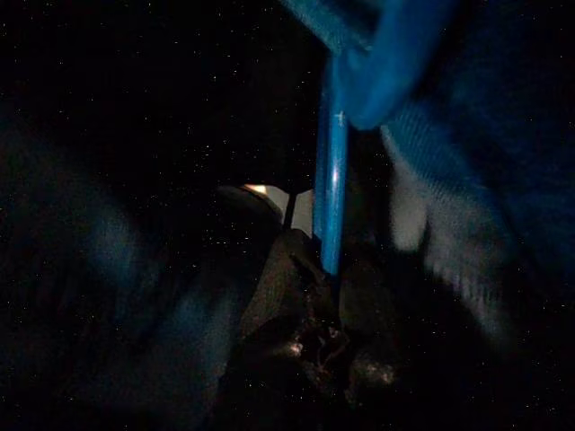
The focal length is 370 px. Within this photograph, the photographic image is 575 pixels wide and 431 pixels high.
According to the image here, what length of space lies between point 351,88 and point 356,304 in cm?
4.0

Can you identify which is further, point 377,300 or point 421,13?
point 377,300

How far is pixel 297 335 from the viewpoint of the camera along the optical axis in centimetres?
6.2

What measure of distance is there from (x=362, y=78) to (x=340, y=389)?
0.052 meters

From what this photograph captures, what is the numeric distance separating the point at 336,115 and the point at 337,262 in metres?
0.030

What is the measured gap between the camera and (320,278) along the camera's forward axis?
0.075m

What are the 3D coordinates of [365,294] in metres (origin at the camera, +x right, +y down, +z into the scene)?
(0.016, 0.016, 0.073)

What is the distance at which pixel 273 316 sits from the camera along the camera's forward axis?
65 mm

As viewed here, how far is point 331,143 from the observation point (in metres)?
0.073

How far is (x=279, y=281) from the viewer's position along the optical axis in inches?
2.82

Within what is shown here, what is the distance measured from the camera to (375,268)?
82 millimetres

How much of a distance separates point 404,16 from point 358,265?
0.165 ft

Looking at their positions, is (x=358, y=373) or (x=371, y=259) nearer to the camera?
(x=358, y=373)

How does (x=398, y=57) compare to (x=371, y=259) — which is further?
(x=371, y=259)

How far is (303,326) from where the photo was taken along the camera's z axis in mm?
64

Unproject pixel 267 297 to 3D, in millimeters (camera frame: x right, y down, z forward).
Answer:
(-4, 16, 69)

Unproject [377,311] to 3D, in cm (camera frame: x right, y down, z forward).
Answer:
(1.7, 1.9, 6.9)

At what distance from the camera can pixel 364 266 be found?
8.2cm

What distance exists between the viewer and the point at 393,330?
65 mm
